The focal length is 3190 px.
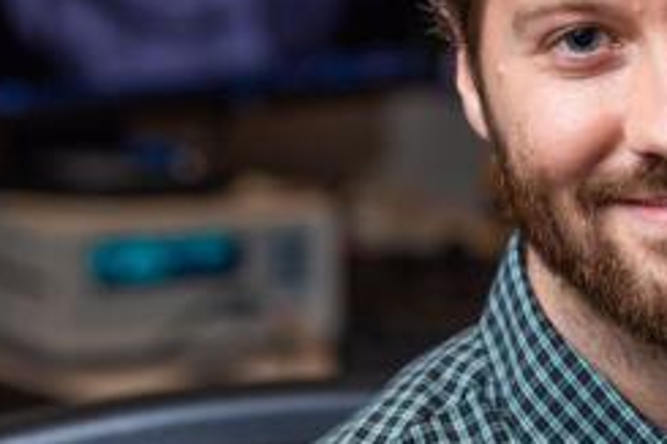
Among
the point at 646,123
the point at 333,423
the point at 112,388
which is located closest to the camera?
the point at 646,123

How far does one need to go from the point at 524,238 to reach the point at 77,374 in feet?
4.36

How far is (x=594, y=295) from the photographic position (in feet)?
4.17

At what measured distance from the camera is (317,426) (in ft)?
4.93

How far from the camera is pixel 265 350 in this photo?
8.70 feet

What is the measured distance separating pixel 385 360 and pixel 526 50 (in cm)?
100

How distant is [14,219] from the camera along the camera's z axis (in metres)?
2.63

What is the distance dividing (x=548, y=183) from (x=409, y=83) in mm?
1567

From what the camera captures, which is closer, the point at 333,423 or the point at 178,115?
the point at 333,423

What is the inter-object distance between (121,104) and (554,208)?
149cm

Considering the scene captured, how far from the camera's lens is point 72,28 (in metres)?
2.69

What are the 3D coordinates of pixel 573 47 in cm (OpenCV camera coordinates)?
(9, -7, 124)

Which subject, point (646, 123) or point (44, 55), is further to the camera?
point (44, 55)

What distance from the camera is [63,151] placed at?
2.79m

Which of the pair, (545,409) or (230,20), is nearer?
(545,409)

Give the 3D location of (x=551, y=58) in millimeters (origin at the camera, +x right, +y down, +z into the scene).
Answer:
(86, -64, 1250)

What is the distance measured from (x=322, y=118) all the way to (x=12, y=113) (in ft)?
1.48

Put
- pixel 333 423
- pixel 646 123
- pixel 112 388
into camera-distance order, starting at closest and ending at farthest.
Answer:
1. pixel 646 123
2. pixel 333 423
3. pixel 112 388

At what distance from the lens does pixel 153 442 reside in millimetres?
1455

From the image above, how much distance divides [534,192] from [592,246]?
3 centimetres

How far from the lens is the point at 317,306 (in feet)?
8.86

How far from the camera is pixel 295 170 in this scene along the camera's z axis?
3.05 meters

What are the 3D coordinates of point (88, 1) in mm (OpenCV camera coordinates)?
(-206, -185, 2686)
